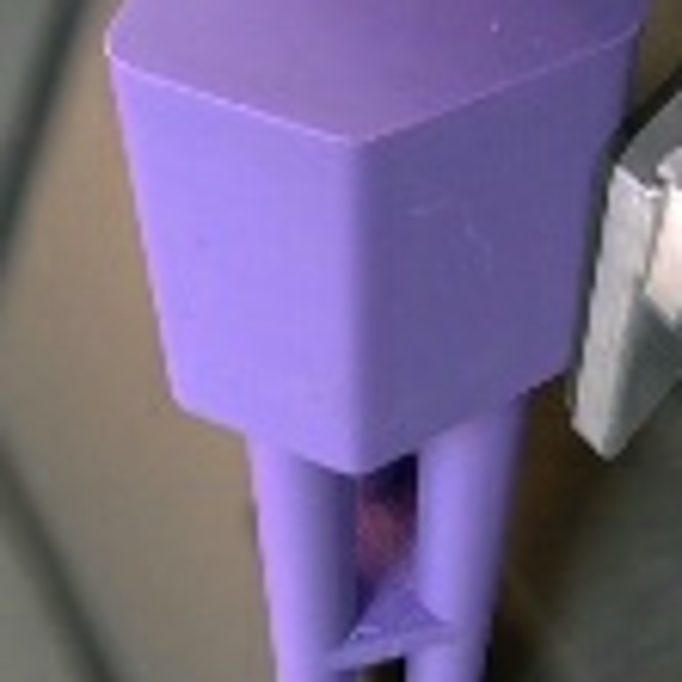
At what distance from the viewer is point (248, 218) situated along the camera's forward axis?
0.353ft

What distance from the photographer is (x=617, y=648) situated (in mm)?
221

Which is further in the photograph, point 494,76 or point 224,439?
point 224,439

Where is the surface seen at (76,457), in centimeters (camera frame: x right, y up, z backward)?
(-9.8, -3.3, -36.8)

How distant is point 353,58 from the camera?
0.334 ft

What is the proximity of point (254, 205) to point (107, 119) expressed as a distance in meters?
0.257

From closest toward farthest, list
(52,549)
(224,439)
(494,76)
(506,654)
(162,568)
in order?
(494,76)
(506,654)
(224,439)
(162,568)
(52,549)

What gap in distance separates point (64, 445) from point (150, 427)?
51 mm

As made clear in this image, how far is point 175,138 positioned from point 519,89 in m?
0.037

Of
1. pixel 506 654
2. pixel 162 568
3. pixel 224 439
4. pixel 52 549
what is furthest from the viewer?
pixel 52 549

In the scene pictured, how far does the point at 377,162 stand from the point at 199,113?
0.063 ft

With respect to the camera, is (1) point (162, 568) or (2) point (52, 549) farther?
(2) point (52, 549)

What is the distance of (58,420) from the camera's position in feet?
1.227

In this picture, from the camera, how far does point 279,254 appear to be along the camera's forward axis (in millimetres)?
109

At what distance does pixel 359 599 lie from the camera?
0.172 meters

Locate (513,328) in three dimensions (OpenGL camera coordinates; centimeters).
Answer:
(2.2, 0.1, -12.0)

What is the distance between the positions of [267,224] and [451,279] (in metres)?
0.022

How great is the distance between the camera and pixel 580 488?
22.5cm

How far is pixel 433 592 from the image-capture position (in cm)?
16.8

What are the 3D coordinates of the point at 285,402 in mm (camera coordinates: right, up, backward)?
(-7, -6, -123)

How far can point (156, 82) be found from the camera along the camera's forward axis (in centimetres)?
10.3

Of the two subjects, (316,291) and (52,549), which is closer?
(316,291)

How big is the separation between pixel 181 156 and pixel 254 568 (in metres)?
0.214
